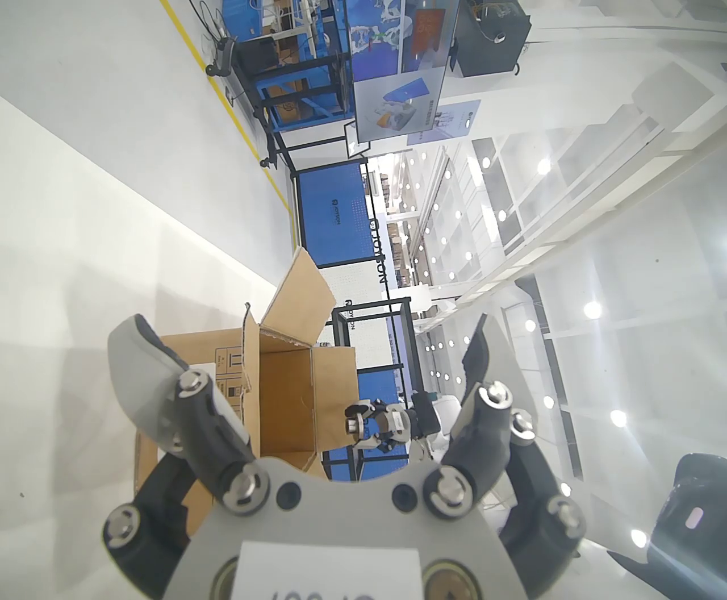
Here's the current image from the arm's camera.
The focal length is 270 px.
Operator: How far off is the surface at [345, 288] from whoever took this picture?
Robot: 3.47 meters
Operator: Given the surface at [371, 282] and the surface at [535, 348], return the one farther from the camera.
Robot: The surface at [535, 348]
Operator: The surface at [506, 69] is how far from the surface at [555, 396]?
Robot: 5.18 meters
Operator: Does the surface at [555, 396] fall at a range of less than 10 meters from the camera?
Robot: Yes
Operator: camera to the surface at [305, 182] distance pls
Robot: 3.81 meters
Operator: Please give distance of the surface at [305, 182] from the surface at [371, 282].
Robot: 1.75 meters
